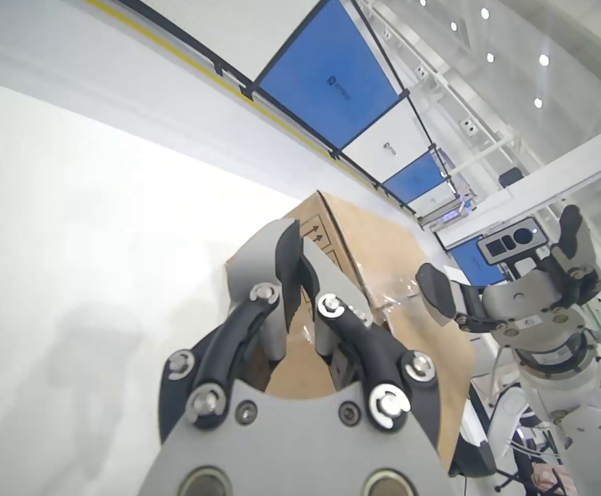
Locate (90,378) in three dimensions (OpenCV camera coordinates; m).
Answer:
(-0.151, 0.094, 0.168)

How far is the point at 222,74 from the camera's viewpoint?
205.7 centimetres

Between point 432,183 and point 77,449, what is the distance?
19.159 feet

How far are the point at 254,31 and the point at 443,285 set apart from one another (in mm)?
2400

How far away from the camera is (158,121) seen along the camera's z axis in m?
1.25

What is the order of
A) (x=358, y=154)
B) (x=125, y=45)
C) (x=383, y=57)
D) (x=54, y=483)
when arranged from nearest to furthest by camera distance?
(x=54, y=483), (x=125, y=45), (x=383, y=57), (x=358, y=154)

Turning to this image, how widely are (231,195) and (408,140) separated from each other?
3850mm

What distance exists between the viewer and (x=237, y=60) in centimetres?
197.7

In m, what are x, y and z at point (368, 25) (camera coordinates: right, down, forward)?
(0.579, -1.914, 1.973)

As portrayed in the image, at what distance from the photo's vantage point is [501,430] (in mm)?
1513

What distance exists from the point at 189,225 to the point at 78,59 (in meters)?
1.46

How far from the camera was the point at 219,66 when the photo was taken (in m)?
1.99

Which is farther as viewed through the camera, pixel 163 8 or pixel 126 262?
pixel 163 8

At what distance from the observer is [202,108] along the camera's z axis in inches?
63.07

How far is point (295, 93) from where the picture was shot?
2387 millimetres

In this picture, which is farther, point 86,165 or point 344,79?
point 344,79

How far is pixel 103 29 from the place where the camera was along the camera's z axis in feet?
4.07

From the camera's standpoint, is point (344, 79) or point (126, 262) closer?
point (126, 262)

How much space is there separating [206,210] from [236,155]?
1.47 metres

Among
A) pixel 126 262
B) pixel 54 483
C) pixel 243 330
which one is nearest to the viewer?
pixel 243 330

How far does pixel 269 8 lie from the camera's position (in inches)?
66.58

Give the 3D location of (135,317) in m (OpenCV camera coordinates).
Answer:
(-0.144, 0.061, 0.209)

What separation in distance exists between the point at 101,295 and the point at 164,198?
13.9cm
